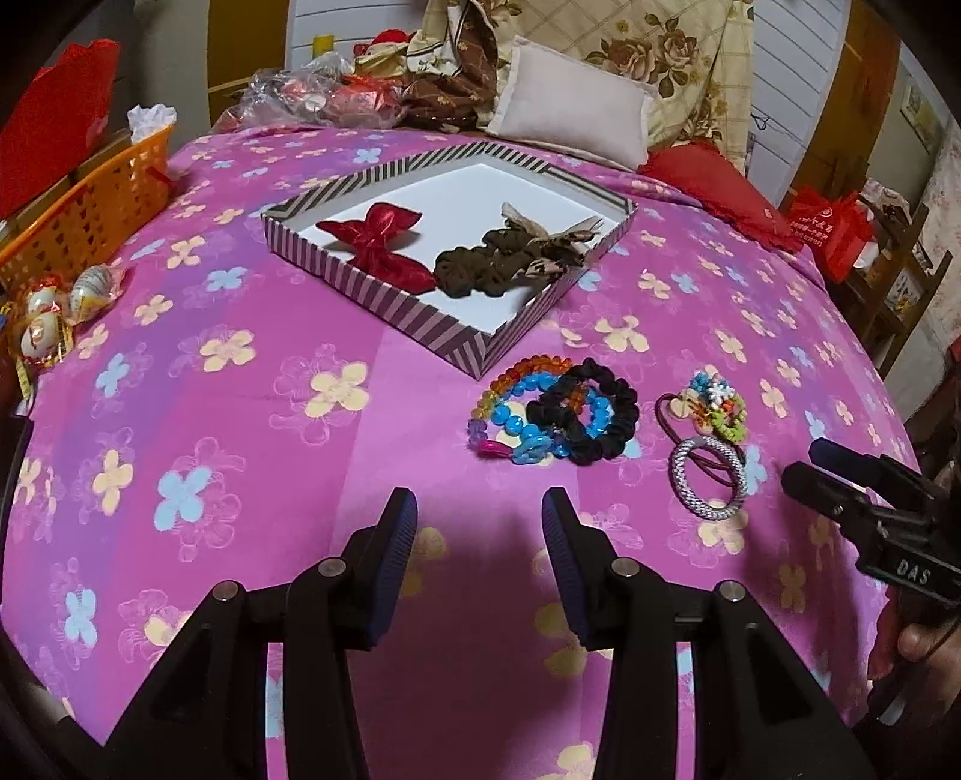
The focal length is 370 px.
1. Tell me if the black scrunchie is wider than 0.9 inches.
yep
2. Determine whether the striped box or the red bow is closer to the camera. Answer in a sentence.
The striped box is closer to the camera.
